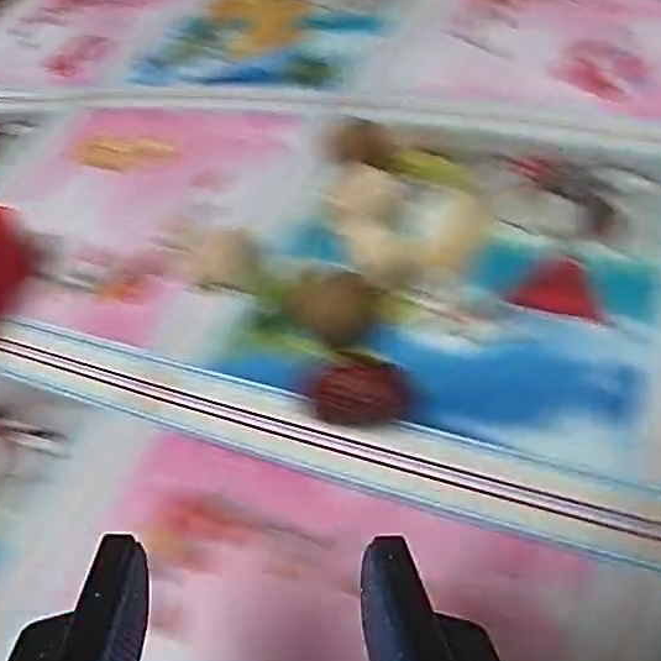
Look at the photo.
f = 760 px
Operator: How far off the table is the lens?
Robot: around 0.161 meters
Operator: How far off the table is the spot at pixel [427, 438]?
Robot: around 0.000 meters
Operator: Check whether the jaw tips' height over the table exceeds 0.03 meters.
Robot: yes
